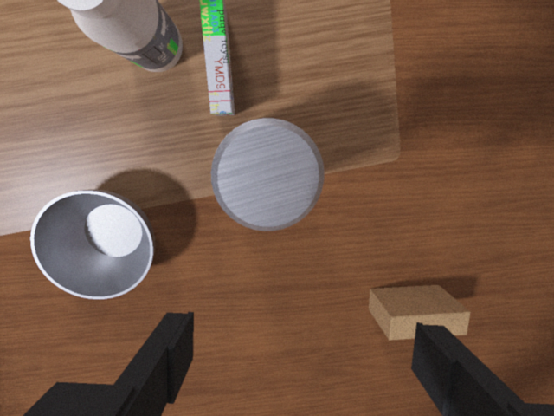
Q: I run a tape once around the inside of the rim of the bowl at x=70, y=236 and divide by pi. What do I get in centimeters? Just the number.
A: 9.0
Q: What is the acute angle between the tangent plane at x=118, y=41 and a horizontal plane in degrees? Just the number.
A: 69
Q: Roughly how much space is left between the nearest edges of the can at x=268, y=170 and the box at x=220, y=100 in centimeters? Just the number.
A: 1.1
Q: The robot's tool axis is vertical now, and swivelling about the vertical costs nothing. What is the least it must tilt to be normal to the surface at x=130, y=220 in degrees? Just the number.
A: 0
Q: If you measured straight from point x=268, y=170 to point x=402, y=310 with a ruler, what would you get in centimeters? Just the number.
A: 21.3
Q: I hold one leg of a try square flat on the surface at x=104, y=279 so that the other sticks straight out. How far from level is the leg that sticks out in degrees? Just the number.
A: 26
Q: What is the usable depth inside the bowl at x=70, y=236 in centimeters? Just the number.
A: 4.1
